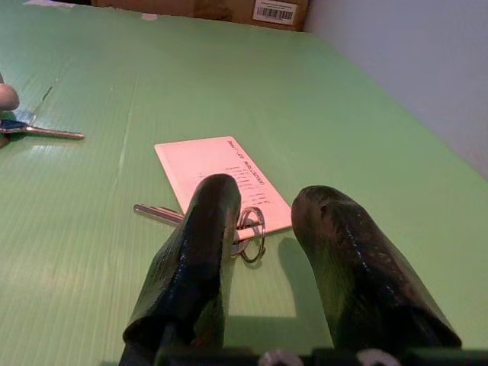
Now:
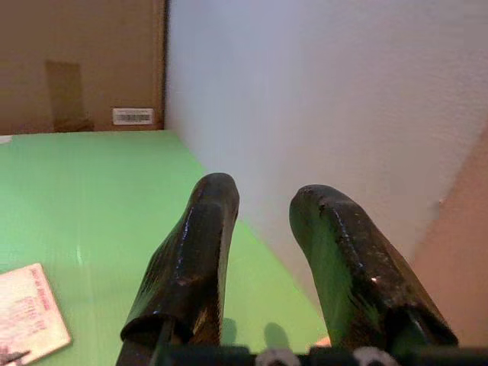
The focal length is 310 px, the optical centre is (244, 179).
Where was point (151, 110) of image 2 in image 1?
[295, 7]
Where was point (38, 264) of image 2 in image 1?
[230, 138]
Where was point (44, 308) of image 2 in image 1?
[256, 183]
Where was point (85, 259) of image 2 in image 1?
[274, 144]
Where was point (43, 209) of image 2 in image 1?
[210, 86]
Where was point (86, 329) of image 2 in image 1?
hidden
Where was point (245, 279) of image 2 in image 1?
[466, 206]
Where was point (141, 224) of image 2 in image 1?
[319, 121]
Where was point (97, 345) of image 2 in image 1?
hidden
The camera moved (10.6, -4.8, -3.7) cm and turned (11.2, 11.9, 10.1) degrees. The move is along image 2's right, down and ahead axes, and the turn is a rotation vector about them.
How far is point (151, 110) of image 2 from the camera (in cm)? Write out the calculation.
In image 1: (295, 7)
Lens distortion: small
Corrected for the turn = (295, 7) rotated by (-11.2, -11.9, -10.1) degrees = (206, 79)
Disparity in x = 206 - 151 = 55 px
Pixels from centre = 206 - 244 = -38 px
Depth = (focal length * move right - pixels from centre * move ahead) / disparity = (310 * 10.6 - (-38) * (-3.7)) / 55 = (3286 - 140.6) / 55 = 3145.4 / 55 = 57.2 cm
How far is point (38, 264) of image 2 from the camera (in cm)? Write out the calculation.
In image 1: (230, 138)
Lens distortion: small
Corrected for the turn = (230, 138) rotated by (-11.2, -11.9, -10.1) degrees = (162, 207)
Disparity in x = 162 - 38 = 124 px
Pixels from centre = 162 - 244 = -82 px
Depth = (focal length * move right - pixels from centre * move ahead) / disparity = (310 * 10.6 - (-82) * (-3.7)) / 124 = (3286 - 303.4) / 124 = 2982.6 / 124 = 24.1 cm
